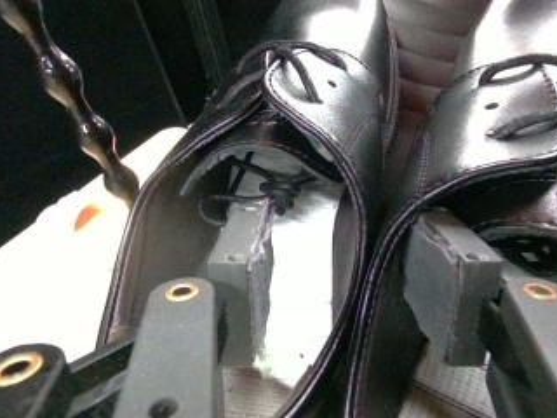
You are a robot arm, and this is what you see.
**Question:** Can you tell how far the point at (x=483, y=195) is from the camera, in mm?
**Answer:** 92 millimeters

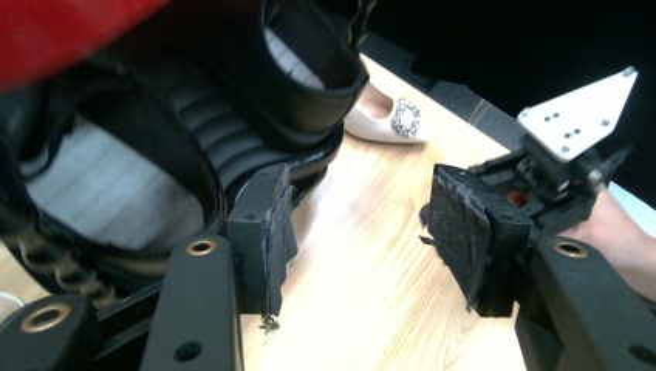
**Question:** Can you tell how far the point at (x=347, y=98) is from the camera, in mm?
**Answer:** 272 millimeters

